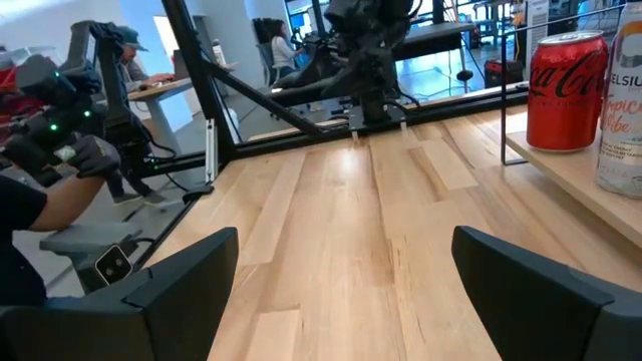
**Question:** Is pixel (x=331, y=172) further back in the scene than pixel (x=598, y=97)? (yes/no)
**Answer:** Yes.

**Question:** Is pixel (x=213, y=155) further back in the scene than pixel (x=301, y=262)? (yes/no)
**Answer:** Yes.

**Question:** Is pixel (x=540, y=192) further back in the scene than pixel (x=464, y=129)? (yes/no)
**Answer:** No.

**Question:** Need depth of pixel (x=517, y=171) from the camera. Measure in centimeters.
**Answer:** 44.4 cm.

